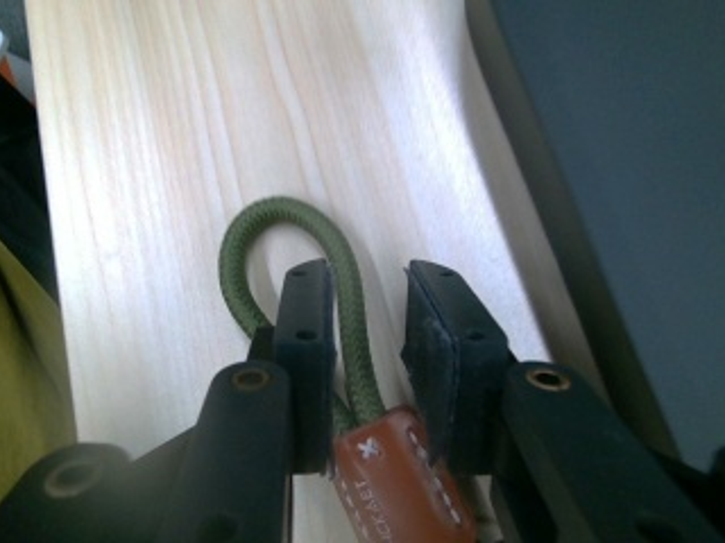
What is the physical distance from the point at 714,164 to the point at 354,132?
0.089m

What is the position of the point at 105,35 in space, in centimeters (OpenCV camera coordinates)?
(-8.5, -7.8, 15.6)

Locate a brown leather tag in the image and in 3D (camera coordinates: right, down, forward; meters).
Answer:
(390, 469), at (0.005, 0.035, 0.088)

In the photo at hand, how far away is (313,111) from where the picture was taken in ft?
0.464

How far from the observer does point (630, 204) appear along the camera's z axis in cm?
12.5

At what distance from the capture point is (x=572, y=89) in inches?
5.17

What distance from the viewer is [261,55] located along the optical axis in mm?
147

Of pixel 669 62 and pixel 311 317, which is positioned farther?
pixel 669 62

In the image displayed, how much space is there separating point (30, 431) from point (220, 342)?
11.8cm

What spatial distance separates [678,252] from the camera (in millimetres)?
121

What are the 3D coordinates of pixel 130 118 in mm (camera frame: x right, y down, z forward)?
(-73, -48, 149)

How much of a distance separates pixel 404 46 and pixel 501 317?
0.081 metres

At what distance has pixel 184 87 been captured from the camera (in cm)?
14.8

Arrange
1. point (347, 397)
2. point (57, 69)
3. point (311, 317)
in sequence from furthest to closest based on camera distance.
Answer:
1. point (57, 69)
2. point (347, 397)
3. point (311, 317)

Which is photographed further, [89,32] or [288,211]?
[89,32]

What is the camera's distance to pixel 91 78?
6.04 inches

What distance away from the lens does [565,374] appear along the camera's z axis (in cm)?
7.2

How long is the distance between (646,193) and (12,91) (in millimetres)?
421
